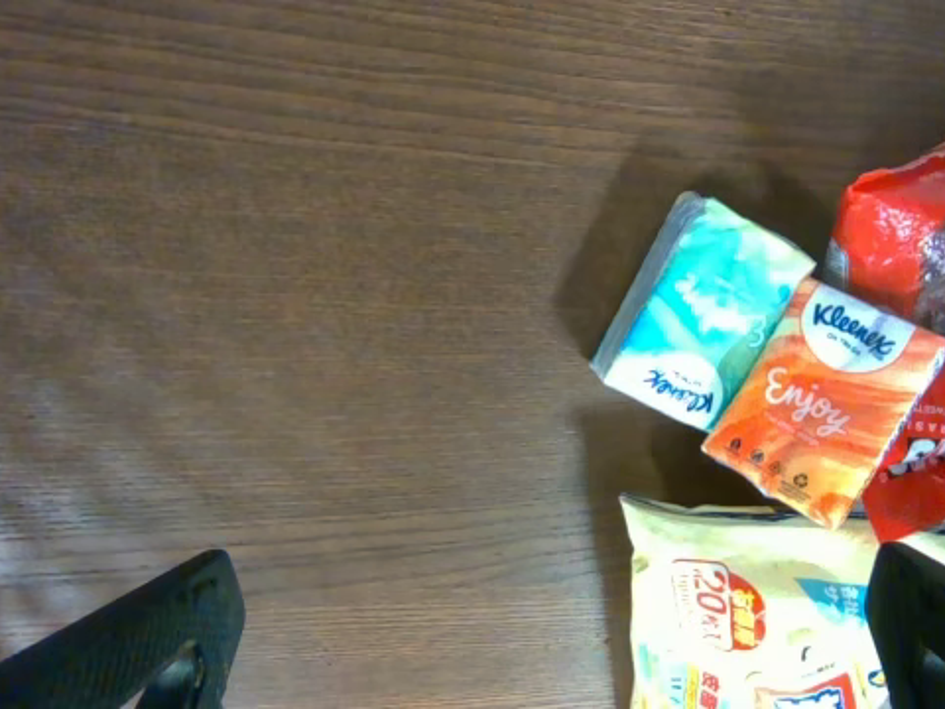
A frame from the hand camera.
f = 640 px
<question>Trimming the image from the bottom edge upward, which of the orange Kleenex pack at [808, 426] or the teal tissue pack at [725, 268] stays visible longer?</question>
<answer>the teal tissue pack</answer>
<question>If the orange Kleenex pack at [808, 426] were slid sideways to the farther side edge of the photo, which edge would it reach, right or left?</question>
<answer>left</answer>
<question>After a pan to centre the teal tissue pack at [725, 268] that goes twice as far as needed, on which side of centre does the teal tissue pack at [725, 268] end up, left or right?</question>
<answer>left</answer>
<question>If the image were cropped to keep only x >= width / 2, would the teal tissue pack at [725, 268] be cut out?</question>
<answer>no</answer>
